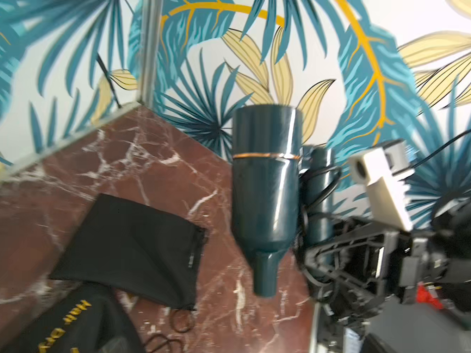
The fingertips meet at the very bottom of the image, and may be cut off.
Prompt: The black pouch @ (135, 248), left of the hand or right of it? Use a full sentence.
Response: To center on the black pouch @ (135, 248), the arm must translate left.

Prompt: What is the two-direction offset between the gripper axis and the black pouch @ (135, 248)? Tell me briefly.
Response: Move 8.5 in left and 7.4 in down.

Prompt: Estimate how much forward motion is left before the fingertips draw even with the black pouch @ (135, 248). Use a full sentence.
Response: Ignoring sideways offset, the black pouch @ (135, 248) is ahead of the fingertips along the gripper's pointing direction by 12.8 in.

